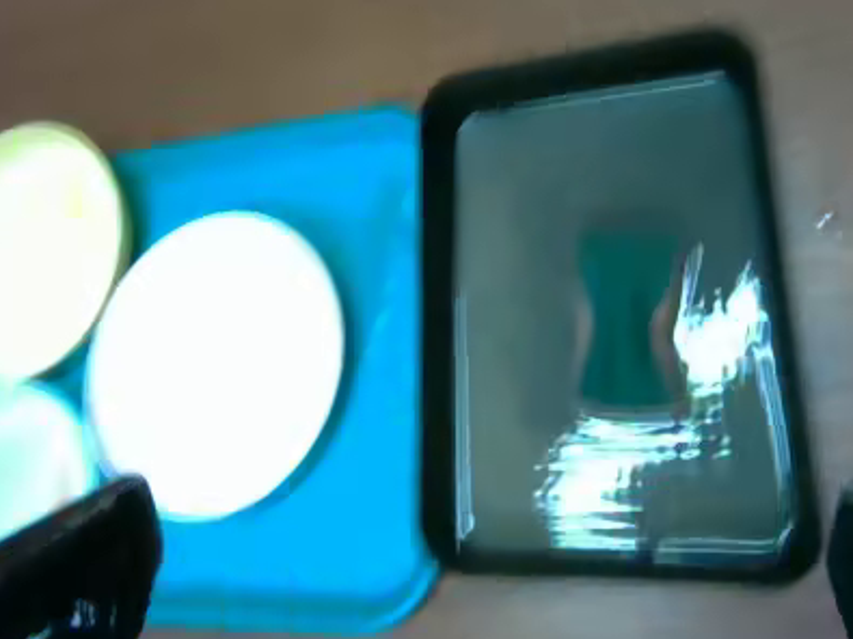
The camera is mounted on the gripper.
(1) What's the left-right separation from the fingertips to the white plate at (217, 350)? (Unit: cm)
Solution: 17.9 centimetres to the left or so.
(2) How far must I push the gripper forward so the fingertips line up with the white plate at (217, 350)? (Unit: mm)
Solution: 313 millimetres along the approach axis.
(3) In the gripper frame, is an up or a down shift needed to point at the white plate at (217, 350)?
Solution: It's down in the gripper's frame.
